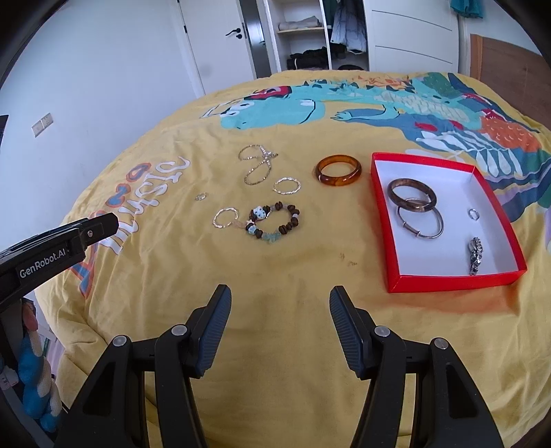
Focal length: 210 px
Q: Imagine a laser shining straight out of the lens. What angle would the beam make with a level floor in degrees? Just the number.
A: 47
